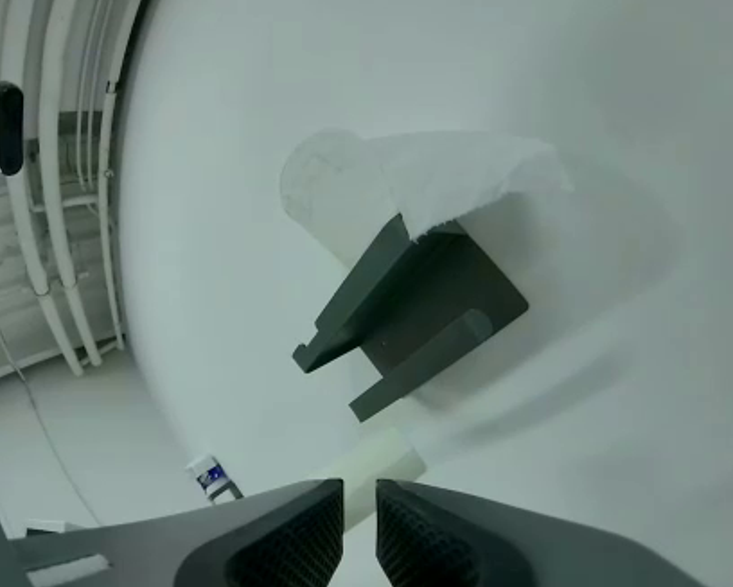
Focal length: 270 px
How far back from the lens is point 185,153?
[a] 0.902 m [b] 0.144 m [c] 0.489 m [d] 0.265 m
c
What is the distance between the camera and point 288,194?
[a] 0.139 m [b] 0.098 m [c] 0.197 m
c
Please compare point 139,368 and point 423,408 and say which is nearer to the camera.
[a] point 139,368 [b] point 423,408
b
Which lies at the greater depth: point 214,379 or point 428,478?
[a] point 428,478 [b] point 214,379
b
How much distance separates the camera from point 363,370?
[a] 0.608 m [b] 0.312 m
b
